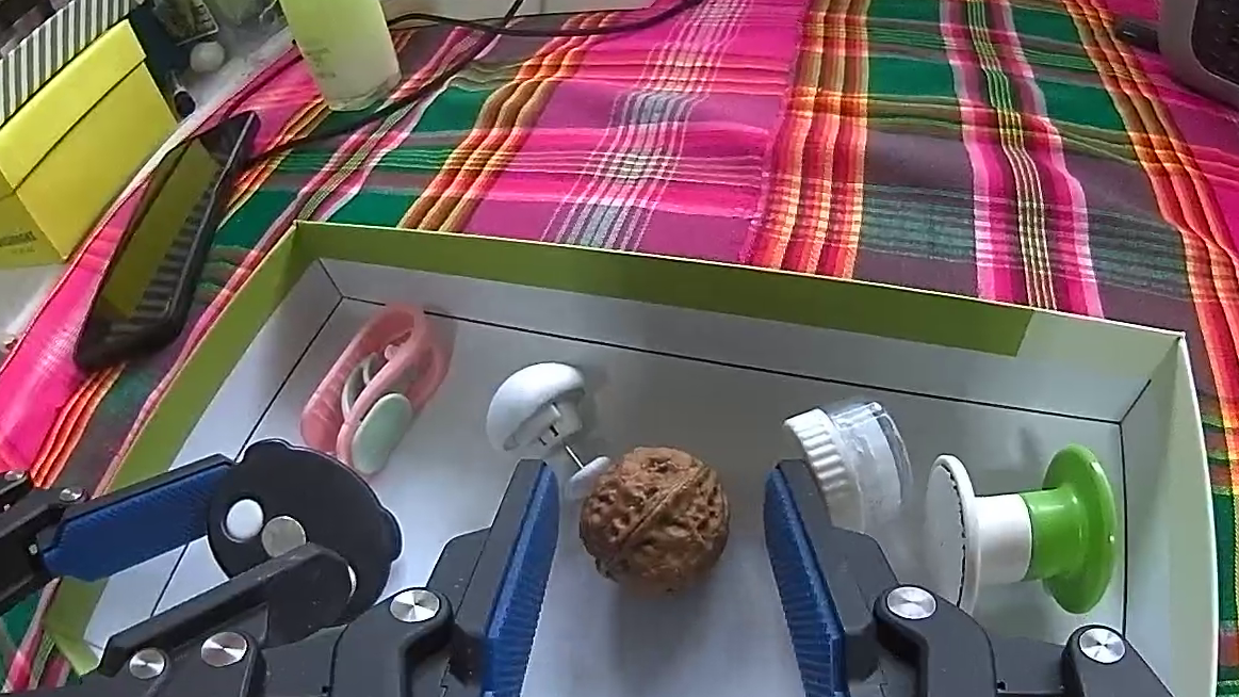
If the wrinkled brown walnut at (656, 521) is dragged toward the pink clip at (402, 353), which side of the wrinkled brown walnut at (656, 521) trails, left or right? right
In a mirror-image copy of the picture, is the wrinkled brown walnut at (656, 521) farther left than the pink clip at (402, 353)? yes
